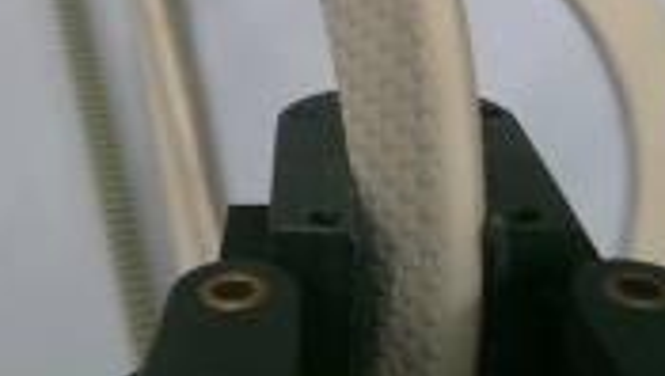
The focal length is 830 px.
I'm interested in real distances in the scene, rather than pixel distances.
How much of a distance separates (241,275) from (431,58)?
0.085ft

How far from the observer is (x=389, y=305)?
0.280 ft

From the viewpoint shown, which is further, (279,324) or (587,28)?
(587,28)

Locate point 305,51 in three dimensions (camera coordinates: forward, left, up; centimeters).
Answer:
(19.4, 0.6, 3.3)

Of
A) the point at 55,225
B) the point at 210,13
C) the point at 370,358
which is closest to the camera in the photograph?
the point at 370,358

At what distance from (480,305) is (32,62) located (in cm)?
14.4

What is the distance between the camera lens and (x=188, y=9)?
0.196 m

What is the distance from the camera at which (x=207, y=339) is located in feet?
0.221

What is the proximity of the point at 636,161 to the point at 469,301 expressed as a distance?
125 mm

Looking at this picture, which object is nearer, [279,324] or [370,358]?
[279,324]

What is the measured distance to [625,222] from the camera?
185 mm

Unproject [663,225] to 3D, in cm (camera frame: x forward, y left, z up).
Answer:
(18.2, -7.1, -0.8)

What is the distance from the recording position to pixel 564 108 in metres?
0.194

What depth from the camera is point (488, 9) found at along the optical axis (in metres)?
0.202

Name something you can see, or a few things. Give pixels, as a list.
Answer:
- cream plastic clothes hanger [393, 17]

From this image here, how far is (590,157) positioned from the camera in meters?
0.190

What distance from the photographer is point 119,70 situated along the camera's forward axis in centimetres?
19.0
